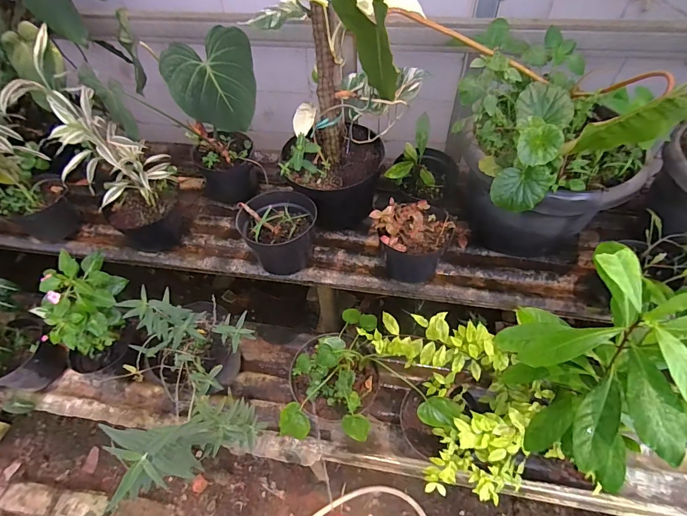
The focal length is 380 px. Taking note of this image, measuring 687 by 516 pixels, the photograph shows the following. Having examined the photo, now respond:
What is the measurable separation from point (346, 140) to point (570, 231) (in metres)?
0.591

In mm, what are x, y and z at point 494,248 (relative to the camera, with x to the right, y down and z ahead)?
(398, -26, 1001)

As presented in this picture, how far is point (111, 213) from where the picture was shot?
101.2cm

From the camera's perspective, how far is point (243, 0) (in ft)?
4.803

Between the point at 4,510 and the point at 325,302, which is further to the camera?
the point at 4,510

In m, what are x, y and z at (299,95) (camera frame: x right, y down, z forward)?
(-0.209, -0.767, 1.792)

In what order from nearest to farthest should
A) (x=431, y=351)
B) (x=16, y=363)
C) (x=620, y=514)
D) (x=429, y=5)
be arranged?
(x=431, y=351)
(x=620, y=514)
(x=16, y=363)
(x=429, y=5)

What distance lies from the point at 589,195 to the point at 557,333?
1.145 ft

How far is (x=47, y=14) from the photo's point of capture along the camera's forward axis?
3.466 ft

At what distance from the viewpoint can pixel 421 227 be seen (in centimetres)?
90.5

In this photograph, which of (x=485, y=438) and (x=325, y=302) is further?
(x=325, y=302)

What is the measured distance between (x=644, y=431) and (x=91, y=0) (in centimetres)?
184.6

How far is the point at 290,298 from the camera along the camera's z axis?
1856 millimetres

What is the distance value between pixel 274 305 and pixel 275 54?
1139 millimetres

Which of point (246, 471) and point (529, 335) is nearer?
point (529, 335)

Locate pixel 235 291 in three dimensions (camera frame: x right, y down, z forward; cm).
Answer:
(-53.6, 16.7, 188.2)

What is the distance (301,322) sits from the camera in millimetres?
1816

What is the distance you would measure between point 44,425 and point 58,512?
1.335 ft

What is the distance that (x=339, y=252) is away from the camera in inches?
40.25

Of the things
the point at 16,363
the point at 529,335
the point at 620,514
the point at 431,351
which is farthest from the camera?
the point at 16,363

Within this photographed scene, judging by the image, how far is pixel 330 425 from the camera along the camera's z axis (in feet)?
3.407

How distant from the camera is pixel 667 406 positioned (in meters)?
0.463

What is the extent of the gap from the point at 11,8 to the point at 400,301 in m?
1.688
